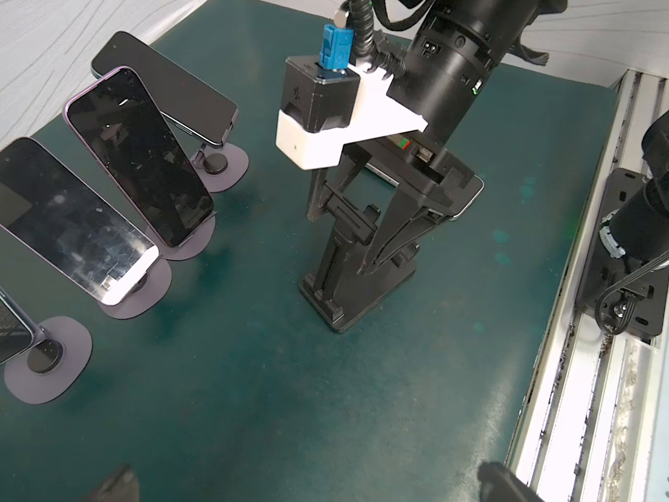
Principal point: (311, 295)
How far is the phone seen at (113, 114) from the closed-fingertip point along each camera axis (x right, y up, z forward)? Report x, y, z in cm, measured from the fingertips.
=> -16.0, 18.5, 19.9
